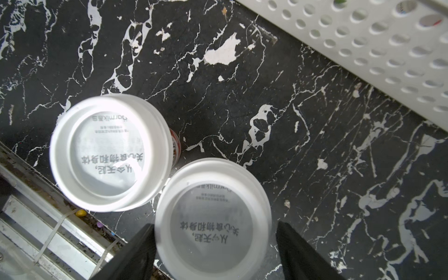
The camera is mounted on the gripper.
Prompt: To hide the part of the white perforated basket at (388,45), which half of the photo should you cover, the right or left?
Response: right

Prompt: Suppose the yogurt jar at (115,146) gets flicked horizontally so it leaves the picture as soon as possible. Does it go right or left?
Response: left

